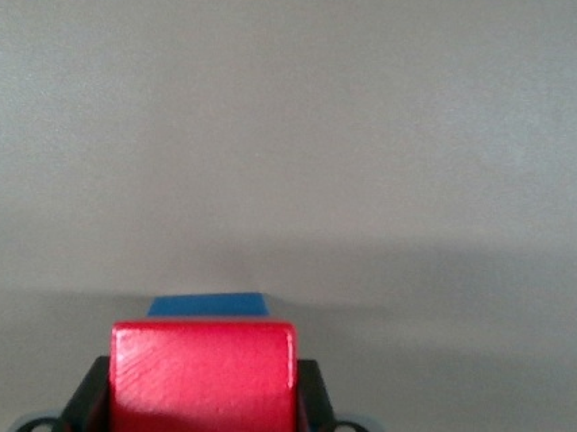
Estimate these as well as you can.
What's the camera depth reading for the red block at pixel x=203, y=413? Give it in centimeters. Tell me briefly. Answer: Close to 14.1 cm.
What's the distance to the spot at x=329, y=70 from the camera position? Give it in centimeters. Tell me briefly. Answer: Its depth is about 23.7 cm.
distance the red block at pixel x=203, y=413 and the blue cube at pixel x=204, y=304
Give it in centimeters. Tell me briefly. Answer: My estimate is 9.1 cm.
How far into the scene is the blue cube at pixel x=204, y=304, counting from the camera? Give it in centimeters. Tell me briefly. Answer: It's roughly 23.0 cm from the lens.
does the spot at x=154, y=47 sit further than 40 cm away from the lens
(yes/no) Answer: no
